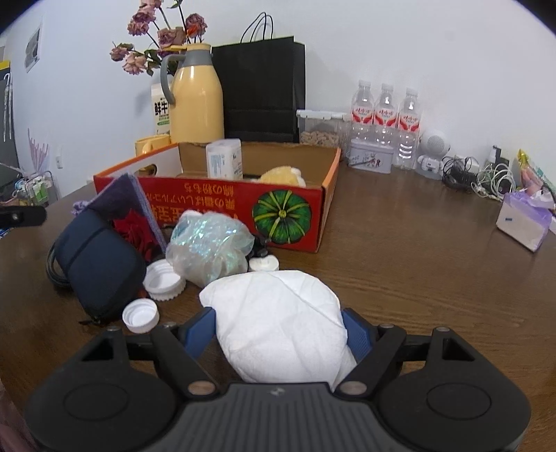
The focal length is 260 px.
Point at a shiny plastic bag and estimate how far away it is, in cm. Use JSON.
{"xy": [208, 246], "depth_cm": 18.5}
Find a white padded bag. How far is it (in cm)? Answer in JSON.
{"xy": [278, 319], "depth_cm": 12.8}
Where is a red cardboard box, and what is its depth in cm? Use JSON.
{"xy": [208, 205], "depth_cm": 27.0}
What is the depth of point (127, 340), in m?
0.081
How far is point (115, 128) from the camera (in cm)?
91.4
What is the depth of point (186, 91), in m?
0.496
